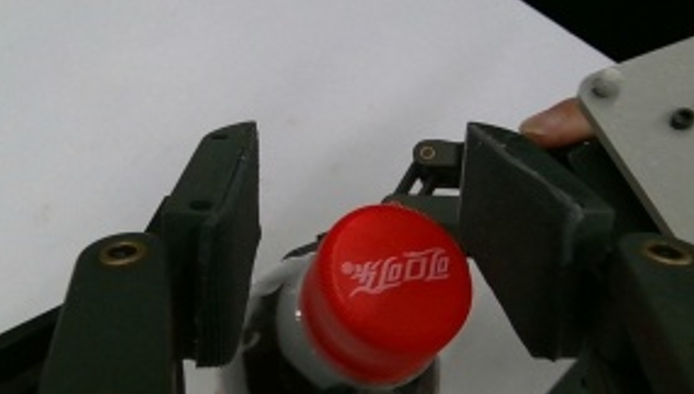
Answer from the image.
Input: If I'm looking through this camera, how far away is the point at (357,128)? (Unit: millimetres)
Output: Close to 353 millimetres.
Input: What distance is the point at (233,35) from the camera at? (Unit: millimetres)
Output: Maybe 362 millimetres.
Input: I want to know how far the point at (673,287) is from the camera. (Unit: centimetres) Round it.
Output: Maybe 7 centimetres.
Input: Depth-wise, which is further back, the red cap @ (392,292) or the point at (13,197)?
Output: The point at (13,197), by depth.
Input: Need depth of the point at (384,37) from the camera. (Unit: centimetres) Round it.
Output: Depth: 40 centimetres.
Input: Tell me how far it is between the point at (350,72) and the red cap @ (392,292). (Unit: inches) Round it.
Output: roughly 12 inches
